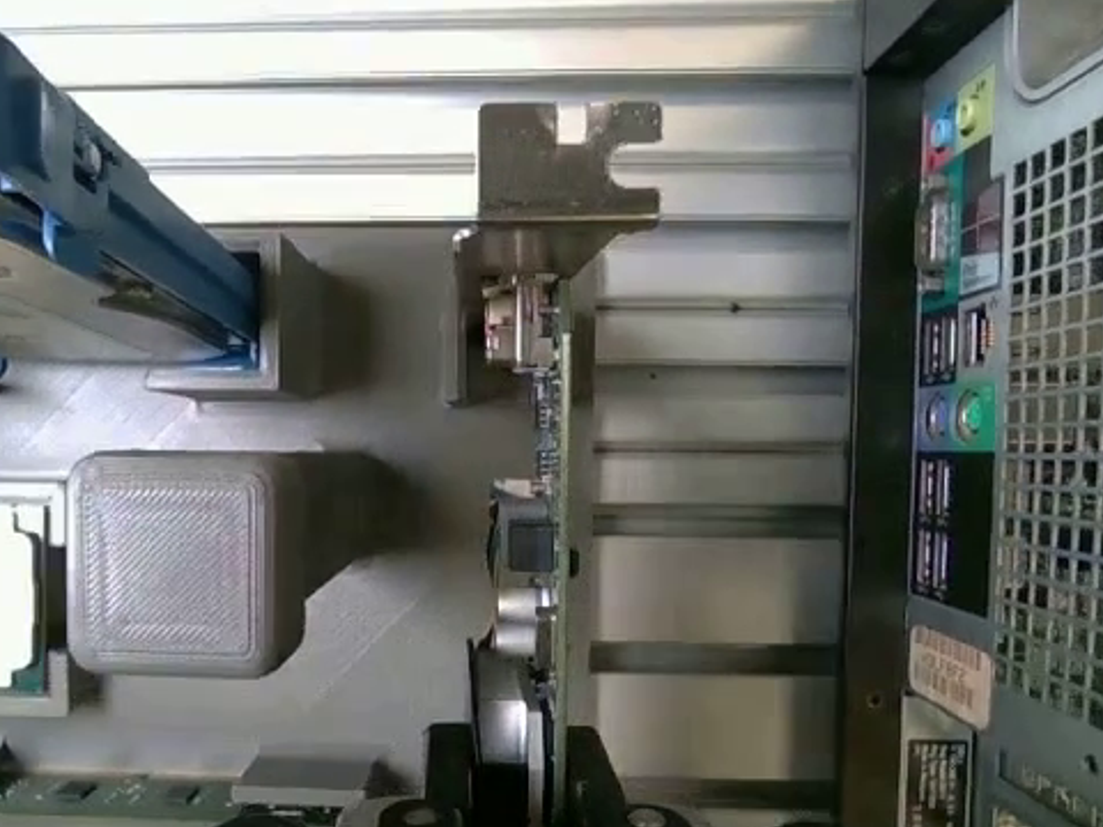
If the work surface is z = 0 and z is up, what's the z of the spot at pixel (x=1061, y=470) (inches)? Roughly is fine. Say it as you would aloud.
Three inches.
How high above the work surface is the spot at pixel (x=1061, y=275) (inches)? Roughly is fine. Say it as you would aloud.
Three inches.
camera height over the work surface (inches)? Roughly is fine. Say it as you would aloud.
Ten inches.
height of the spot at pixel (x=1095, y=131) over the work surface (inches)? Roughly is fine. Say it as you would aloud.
Three inches.
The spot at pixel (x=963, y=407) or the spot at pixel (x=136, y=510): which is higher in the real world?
The spot at pixel (x=136, y=510).
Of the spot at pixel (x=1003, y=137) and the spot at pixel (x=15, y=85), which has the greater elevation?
The spot at pixel (x=15, y=85).
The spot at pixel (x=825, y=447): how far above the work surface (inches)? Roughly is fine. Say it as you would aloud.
Zero inches.
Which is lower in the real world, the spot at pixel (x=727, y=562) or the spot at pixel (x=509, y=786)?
The spot at pixel (x=727, y=562).
